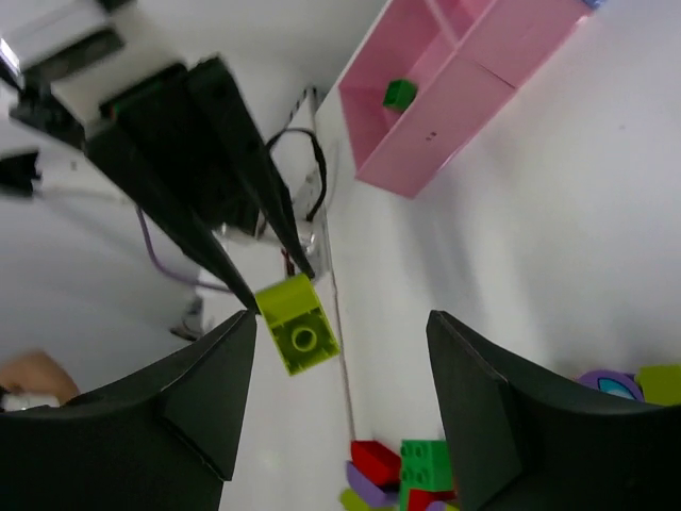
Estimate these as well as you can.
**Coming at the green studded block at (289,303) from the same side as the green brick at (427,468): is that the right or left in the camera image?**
Right.

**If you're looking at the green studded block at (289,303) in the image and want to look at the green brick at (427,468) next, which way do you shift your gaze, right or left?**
Right.

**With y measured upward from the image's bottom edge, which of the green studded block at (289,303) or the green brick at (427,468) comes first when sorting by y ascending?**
The green brick.

